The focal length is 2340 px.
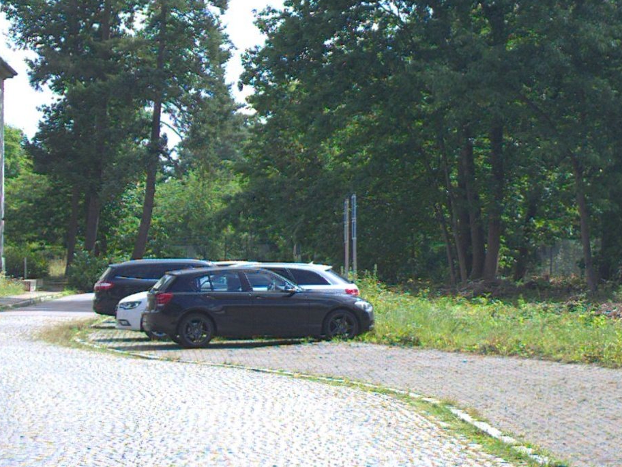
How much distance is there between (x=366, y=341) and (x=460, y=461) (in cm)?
2338

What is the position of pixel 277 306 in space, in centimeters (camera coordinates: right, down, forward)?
(-62, 131, 4256)

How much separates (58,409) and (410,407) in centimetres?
431

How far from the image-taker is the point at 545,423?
915 inches

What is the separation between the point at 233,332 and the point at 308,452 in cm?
2346

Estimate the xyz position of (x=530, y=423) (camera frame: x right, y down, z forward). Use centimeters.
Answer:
(219, 188, 2327)

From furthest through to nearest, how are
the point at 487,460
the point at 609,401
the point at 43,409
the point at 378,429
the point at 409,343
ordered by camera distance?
the point at 409,343 > the point at 609,401 > the point at 43,409 > the point at 378,429 > the point at 487,460

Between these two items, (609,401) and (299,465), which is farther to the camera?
(609,401)

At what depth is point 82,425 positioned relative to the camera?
21.6 meters

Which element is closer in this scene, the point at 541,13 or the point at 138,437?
the point at 138,437

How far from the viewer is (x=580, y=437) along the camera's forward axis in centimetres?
2128

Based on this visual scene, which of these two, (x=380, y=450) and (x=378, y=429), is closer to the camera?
(x=380, y=450)

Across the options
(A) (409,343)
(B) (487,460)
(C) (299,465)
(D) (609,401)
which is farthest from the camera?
(A) (409,343)

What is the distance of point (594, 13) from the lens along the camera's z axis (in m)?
80.1

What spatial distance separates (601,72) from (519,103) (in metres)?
3.08

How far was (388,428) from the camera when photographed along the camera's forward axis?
22.4 meters

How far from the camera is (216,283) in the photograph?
4265 centimetres

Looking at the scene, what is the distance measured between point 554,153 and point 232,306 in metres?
36.3

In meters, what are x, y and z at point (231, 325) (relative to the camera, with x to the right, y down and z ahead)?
(-1.45, 1.65, 42.44)

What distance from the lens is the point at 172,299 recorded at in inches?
1675

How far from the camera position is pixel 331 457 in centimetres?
1869

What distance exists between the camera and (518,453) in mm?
19568

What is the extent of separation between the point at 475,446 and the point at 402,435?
0.98 meters
